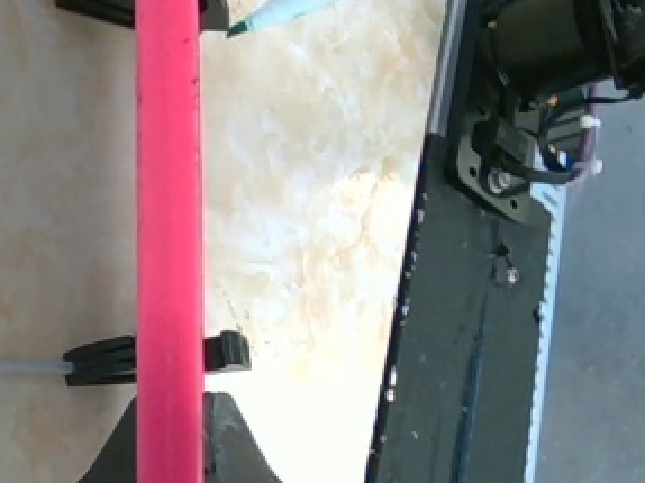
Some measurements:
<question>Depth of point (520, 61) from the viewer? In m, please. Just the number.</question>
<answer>0.568</answer>
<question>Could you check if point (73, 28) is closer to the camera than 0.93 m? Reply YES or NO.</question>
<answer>YES.</answer>
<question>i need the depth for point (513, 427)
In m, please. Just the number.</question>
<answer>0.552</answer>
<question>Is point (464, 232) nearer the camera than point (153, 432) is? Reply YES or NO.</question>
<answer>NO.</answer>
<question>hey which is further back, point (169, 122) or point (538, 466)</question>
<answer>point (538, 466)</answer>
